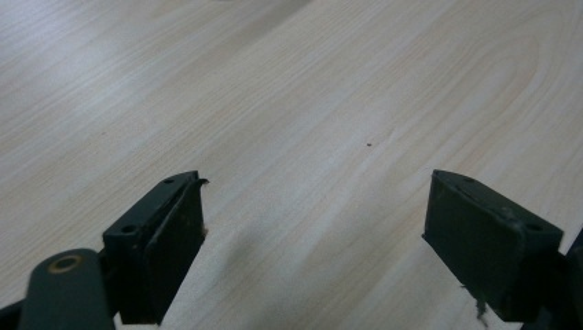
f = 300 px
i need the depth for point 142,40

17.8 cm from the camera.

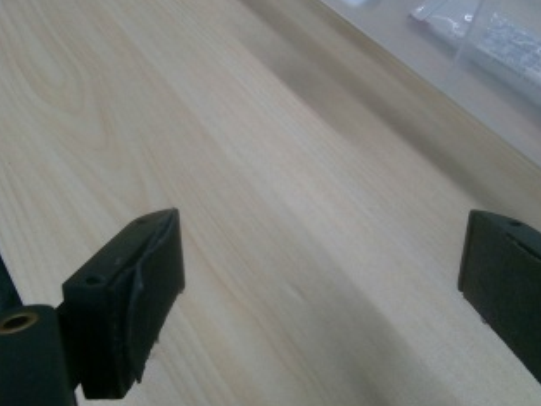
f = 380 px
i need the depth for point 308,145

18.1 cm from the camera.

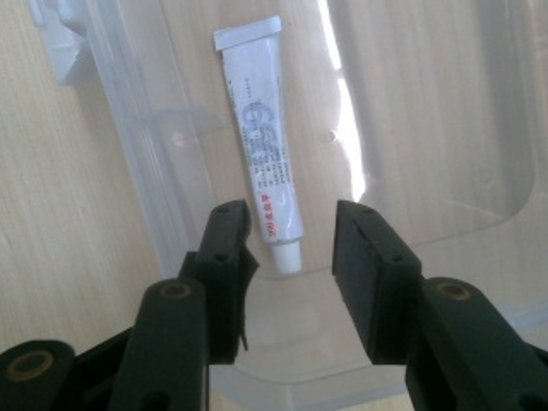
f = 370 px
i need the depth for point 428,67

20.3 cm from the camera.

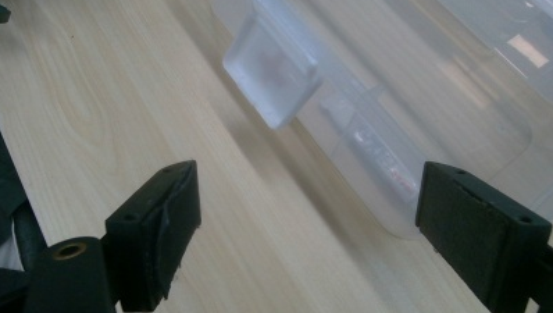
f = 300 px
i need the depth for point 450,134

26.6 cm from the camera.

